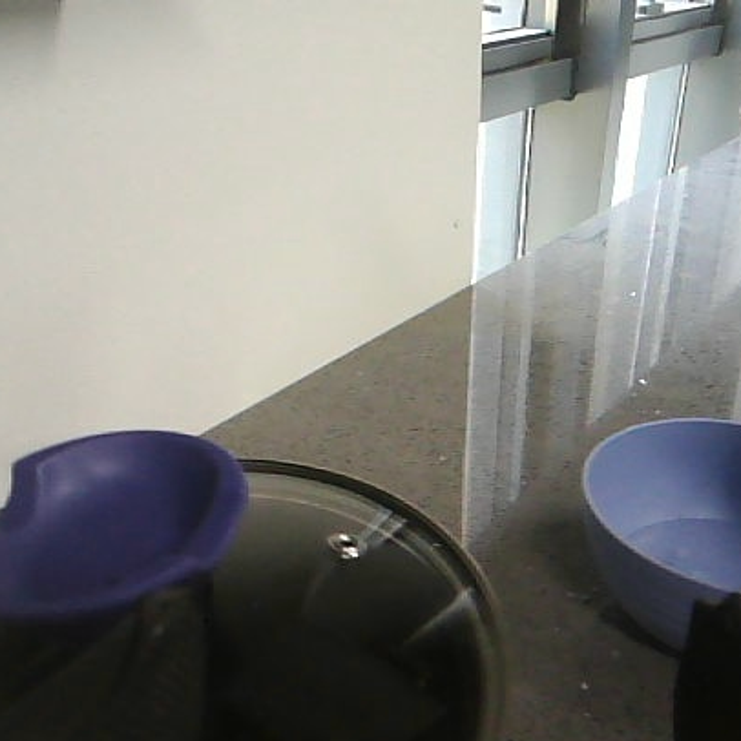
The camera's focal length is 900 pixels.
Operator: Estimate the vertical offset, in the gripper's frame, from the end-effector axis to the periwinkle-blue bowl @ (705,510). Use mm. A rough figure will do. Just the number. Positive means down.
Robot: 152
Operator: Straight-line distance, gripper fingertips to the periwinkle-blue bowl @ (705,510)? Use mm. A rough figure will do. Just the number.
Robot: 394
